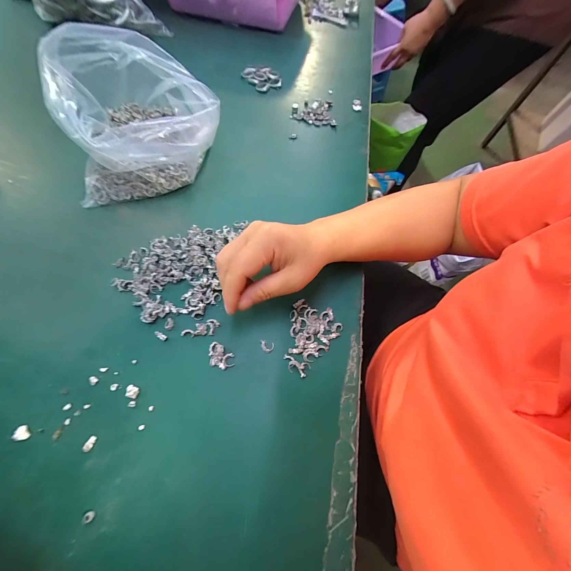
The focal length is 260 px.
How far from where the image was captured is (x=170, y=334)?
26.3 cm

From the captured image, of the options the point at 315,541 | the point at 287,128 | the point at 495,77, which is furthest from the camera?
the point at 495,77

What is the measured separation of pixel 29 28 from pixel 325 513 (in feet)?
3.354

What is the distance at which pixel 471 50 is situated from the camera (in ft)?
2.217

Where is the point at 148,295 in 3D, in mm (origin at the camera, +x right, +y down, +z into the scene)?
(-149, 11, 278)

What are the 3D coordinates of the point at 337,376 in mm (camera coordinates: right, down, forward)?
(52, 90, 254)

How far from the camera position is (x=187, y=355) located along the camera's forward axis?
0.833 feet

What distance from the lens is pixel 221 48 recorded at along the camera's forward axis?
477 mm

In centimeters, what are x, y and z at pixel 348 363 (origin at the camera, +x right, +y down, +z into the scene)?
(6.4, 7.9, 26.0)

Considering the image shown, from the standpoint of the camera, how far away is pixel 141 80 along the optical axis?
31.1 cm

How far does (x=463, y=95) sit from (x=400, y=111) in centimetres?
36.7

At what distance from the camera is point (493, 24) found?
558 millimetres

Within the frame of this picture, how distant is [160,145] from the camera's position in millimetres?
279

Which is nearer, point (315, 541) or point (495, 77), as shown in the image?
point (315, 541)

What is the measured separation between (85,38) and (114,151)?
0.353 feet

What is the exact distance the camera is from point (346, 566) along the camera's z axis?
0.197 meters

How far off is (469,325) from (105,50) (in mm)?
436

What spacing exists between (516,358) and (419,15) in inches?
29.99

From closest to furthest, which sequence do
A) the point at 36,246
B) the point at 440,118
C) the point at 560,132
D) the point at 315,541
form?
the point at 315,541
the point at 36,246
the point at 440,118
the point at 560,132

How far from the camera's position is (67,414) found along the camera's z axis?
22.9 centimetres

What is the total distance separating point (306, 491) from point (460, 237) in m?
0.294

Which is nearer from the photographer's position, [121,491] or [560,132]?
[121,491]

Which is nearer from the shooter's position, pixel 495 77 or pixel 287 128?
pixel 287 128
